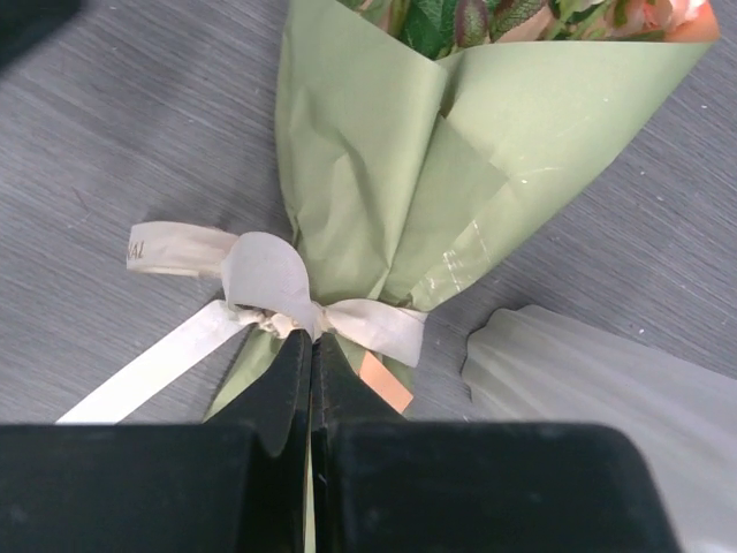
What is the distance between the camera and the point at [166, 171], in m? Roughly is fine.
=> 0.29 m.
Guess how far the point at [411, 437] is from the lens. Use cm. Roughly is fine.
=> 3 cm.
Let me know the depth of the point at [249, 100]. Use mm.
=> 292 mm.
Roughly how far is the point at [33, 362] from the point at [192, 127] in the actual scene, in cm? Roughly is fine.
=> 18 cm.
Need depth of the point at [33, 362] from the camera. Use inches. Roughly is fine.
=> 11 in.
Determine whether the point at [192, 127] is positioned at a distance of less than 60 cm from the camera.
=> Yes.
